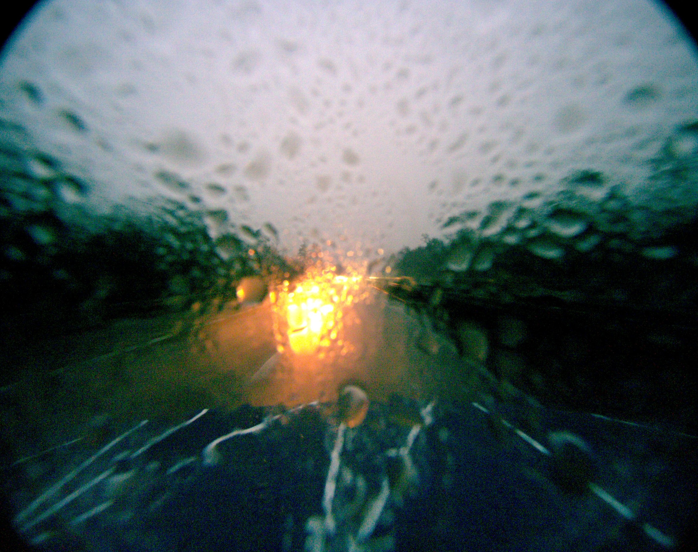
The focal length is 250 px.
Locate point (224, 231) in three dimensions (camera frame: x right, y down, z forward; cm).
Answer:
(-3134, -1190, 6123)

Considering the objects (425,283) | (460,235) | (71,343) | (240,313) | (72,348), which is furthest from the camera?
(460,235)

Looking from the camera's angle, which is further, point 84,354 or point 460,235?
point 460,235

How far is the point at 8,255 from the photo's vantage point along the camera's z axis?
13385 mm

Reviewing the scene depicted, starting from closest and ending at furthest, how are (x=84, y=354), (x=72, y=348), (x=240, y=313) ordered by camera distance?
(x=84, y=354) → (x=72, y=348) → (x=240, y=313)

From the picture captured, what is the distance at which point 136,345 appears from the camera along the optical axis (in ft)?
22.1

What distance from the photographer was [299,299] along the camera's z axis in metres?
18.9

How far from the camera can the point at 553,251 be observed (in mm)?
34582

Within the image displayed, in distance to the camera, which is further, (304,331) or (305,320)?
(305,320)

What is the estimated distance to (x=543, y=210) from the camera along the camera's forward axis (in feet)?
120

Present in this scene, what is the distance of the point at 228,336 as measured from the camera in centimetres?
741

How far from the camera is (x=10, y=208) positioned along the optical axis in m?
13.0

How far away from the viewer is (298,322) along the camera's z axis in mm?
9224

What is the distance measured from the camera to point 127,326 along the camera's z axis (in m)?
9.57

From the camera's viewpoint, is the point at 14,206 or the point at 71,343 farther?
the point at 14,206

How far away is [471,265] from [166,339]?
70681 mm

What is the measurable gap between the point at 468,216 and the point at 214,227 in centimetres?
7073

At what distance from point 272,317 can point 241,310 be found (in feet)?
11.7

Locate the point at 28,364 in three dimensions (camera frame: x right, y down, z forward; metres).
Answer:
(-7.08, 1.87, 5.40)

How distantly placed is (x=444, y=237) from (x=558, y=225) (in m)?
41.1

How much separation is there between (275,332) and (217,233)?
61.0m

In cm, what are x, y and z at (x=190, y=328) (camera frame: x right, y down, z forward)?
(-566, 177, 867)

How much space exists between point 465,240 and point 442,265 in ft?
109
